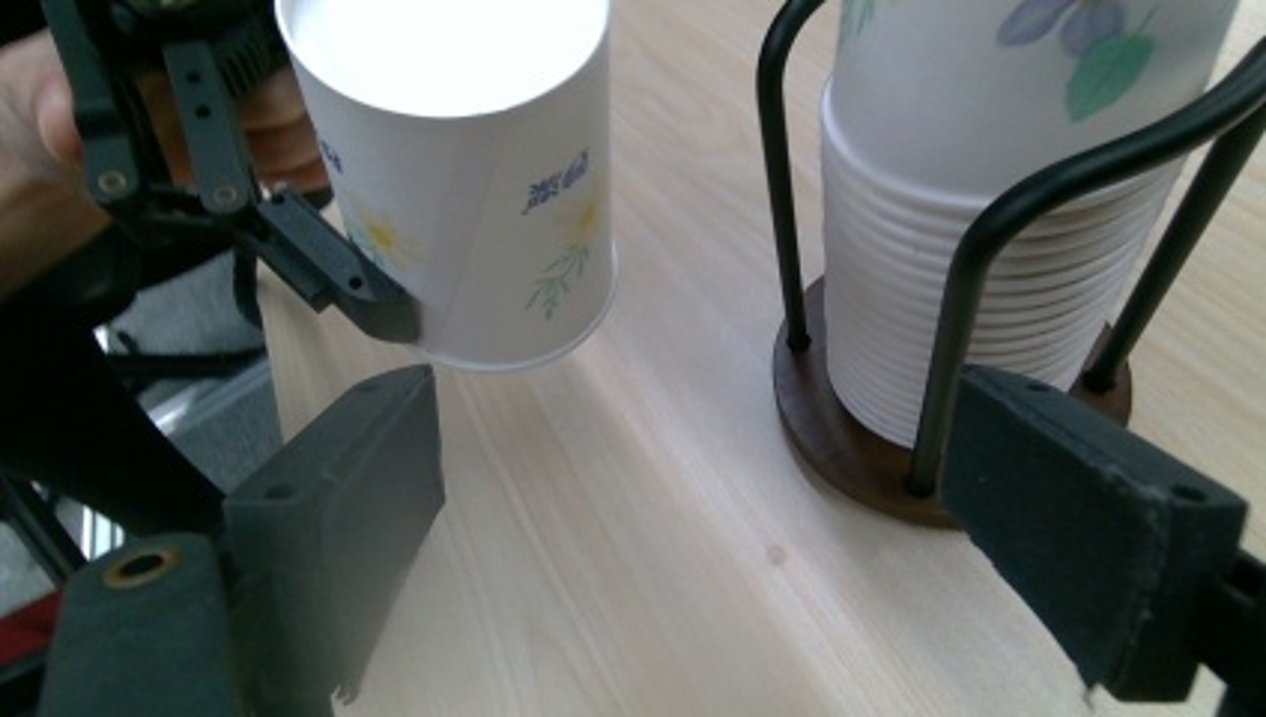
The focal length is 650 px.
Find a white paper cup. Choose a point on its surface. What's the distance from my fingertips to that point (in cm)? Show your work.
Where the fingertips would meet: at (683, 395), depth: about 11.2 cm
White paper cup: at (455, 88), depth: about 10.4 cm
Ahead = object depth - fingertip depth = 10.4 - 11.2 = -0.8 cm
Right of the fingertips: about -3.7 cm
Down from the fingertips: about -5.0 cm
Straight-line distance = sqrt(ahead^2 + right^2 + down^2) = sqrt((-0.8)^2 + (-3.7)^2 + (-5.0)^2) = 6.3 cm
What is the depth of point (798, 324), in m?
0.22
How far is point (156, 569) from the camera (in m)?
0.06
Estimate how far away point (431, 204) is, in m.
0.12
